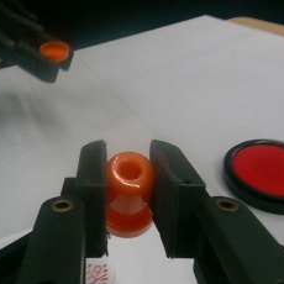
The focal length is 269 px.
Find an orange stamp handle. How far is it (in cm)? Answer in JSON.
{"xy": [130, 193], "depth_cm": 8.9}
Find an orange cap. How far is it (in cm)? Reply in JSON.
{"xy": [54, 51], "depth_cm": 25.0}
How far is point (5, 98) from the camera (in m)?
0.37
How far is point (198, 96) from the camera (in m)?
0.31
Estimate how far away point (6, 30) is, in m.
0.27
